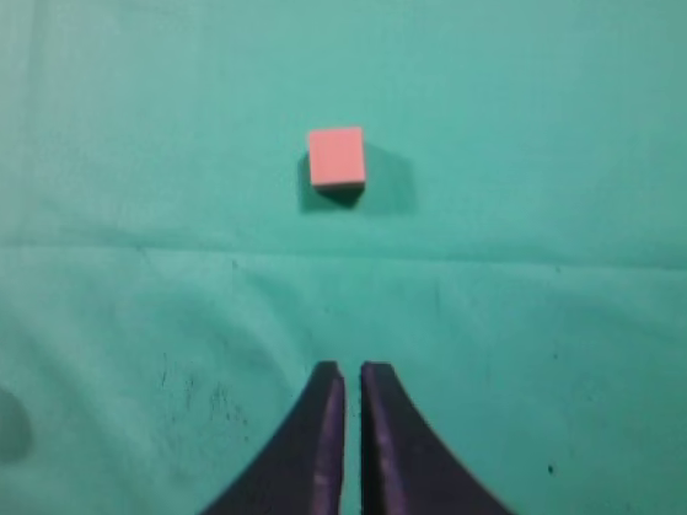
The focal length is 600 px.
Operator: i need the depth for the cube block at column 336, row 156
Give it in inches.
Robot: 13.3 in.
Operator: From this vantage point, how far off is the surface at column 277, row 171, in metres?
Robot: Around 0.369 m.
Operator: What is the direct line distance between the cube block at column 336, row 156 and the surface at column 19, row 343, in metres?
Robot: roughly 0.221 m
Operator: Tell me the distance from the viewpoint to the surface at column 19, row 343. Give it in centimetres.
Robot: It's roughly 37.0 cm from the lens.
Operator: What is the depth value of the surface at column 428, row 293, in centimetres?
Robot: Around 35.9 cm.
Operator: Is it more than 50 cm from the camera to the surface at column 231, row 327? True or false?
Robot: False
